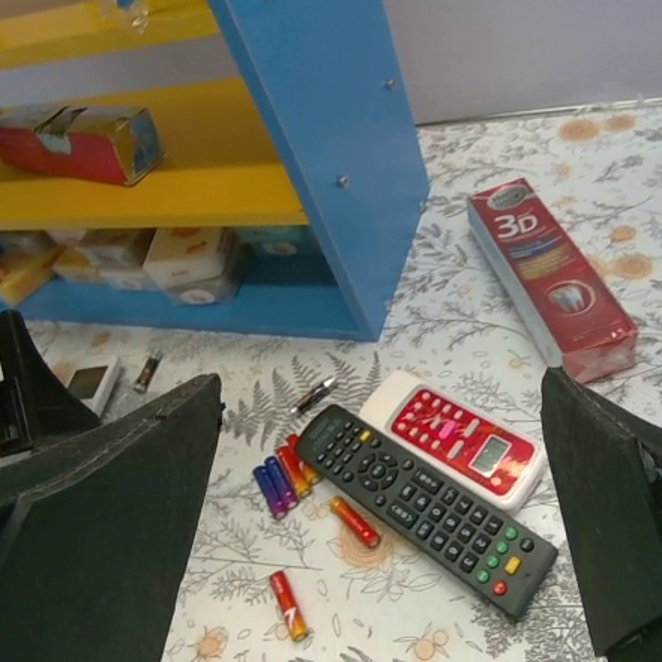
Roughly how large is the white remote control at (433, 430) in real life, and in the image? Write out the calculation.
Physical span ≈ 13.2 cm
Edges: (369, 396), (534, 483)
Apparent span = sqrt((534 - 369)^2 + (483 - 396)^2) = 187 px
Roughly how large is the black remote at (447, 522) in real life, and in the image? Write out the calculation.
Physical span ≈ 18.2 cm
Edges: (309, 425), (537, 585)
Apparent span = sqrt((537 - 309)^2 + (585 - 425)^2) = 279 px
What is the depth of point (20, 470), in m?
0.085
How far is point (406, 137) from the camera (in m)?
0.532
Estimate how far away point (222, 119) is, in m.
0.508
